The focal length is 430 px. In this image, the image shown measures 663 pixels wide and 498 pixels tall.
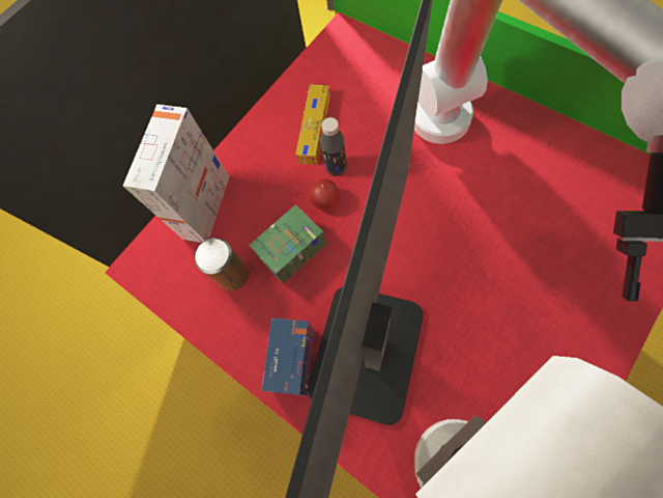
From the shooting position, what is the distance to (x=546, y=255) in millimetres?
809

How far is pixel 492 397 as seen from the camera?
0.732 m

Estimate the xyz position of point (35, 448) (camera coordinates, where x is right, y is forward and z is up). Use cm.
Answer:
(-107.0, 154.9, -72.1)

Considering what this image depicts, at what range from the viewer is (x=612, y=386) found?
0.212m

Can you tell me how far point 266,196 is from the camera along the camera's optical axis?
2.986 ft

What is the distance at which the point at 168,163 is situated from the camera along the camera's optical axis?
69.6cm

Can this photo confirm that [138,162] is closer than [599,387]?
No

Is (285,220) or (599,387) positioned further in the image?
(285,220)

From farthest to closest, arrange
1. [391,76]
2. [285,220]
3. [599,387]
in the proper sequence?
[391,76] → [285,220] → [599,387]

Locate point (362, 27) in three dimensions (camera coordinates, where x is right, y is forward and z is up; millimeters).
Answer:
(75, 1051, 542)

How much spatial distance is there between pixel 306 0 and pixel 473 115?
167.0cm

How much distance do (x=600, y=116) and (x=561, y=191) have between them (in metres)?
0.172

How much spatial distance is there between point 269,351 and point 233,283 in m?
0.161

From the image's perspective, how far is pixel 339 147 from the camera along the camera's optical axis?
81.9 centimetres

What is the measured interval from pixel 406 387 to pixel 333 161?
0.448 metres

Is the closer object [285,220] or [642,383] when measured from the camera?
[285,220]

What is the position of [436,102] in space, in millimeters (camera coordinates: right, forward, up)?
(195, 794, 272)

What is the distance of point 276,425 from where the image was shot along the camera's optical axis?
4.921 ft

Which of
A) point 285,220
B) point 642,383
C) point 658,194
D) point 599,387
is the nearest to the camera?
point 599,387

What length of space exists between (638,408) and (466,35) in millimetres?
618

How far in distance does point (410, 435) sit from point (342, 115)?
2.193ft

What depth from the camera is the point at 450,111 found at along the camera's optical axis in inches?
33.63

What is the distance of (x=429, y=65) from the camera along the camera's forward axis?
31.34 inches
